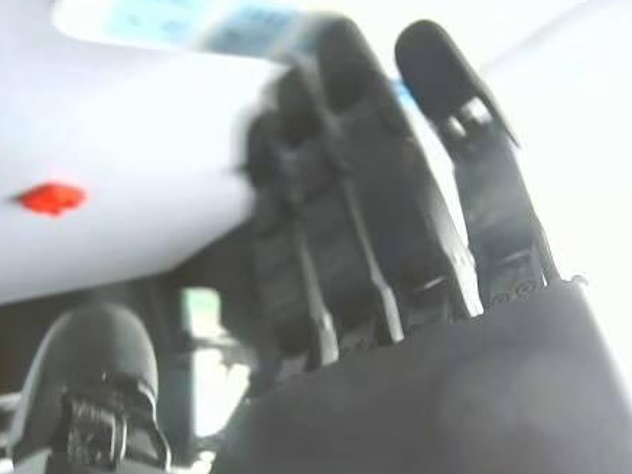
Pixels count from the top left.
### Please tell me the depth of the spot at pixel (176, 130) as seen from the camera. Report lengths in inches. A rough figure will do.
Estimated at 14 in.

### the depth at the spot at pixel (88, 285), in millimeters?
About 731 mm.

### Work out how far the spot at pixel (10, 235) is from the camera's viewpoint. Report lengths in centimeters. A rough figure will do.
That's 44 cm.

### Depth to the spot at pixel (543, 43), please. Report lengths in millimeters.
483 mm or so.

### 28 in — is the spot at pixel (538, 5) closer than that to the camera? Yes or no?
yes

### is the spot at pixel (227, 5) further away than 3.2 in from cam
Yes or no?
yes

